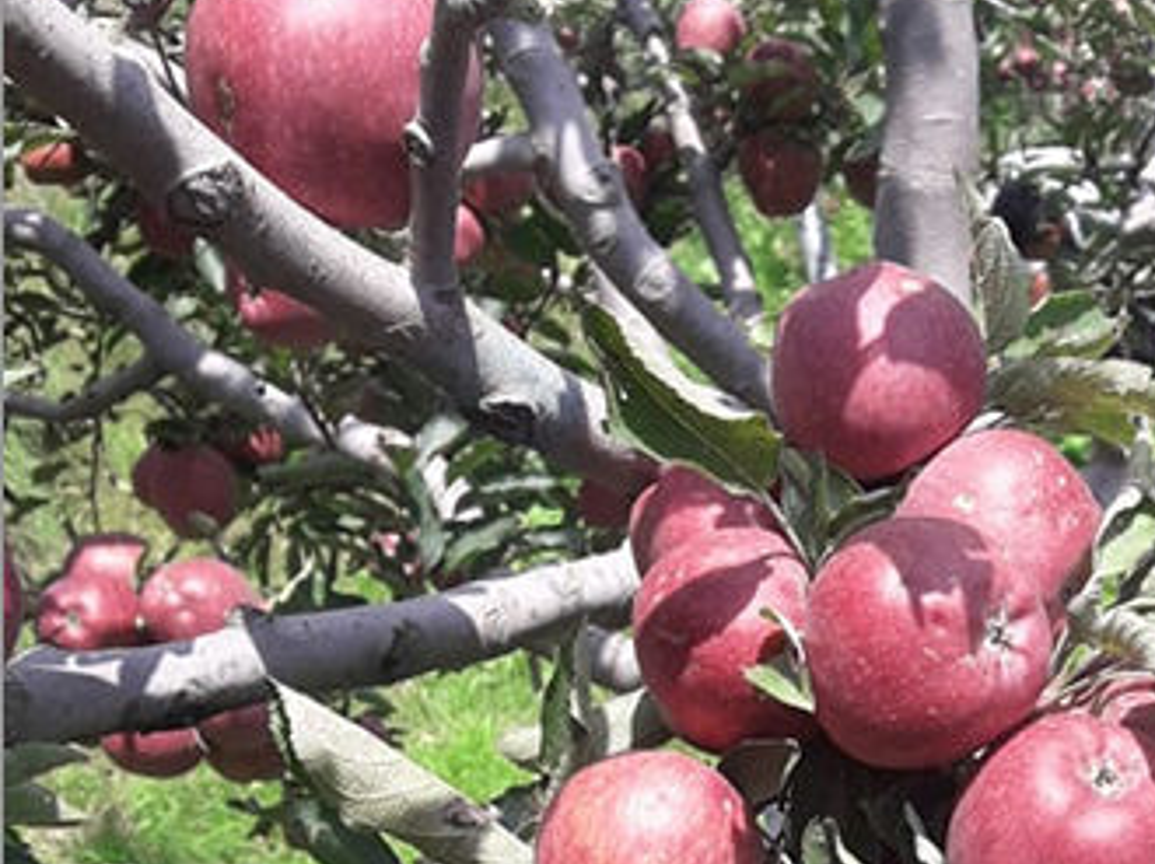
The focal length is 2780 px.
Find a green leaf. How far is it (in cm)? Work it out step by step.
Position in the image: (677, 407)
Edge pixels: (582, 316), (768, 484)
Size in the image = √((768 − 582)² + (484 − 316)²) = 251 px
Real size ≈ 6.6 cm
Distance from the camera = focal length × real size / size in the image = 2780 × 6.6 / 251 = 73.1 cm
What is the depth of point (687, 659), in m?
0.72
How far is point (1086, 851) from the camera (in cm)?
68.2
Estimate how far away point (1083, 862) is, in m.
0.68
